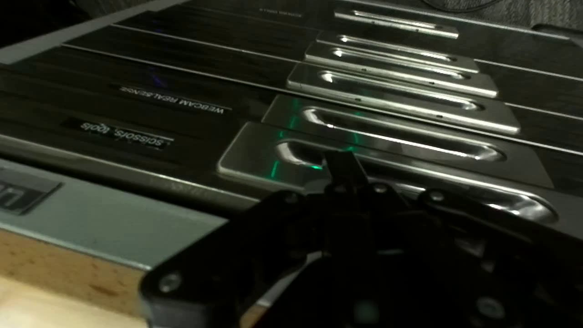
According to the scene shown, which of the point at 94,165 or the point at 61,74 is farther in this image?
the point at 61,74

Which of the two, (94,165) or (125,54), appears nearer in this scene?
(94,165)

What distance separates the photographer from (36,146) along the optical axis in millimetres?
198

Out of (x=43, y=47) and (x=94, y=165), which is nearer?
(x=94, y=165)

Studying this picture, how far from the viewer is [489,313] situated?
0.068m

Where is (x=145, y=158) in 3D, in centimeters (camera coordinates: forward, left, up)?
(19.8, 8.6, 0.4)

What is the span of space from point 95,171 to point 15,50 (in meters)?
0.215

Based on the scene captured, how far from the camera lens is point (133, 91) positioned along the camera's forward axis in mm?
267

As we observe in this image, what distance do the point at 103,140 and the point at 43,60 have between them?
0.157m

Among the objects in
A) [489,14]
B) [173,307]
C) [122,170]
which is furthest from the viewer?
[489,14]

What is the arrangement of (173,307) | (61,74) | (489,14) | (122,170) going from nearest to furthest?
(173,307)
(122,170)
(61,74)
(489,14)

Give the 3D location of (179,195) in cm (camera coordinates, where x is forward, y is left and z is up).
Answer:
(18.4, 6.1, -1.7)

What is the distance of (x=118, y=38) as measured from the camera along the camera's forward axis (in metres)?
0.363

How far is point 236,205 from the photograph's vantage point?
0.176m

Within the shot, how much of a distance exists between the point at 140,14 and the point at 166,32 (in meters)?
0.084

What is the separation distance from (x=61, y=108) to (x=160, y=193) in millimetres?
116

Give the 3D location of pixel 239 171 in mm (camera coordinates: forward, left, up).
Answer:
(191, 29, -4)

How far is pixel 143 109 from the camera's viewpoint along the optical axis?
0.801 feet

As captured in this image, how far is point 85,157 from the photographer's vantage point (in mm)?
194

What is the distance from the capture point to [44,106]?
235 mm

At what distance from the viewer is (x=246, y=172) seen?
19.1 cm

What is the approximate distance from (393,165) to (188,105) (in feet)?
0.514

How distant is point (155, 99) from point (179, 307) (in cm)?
21.4
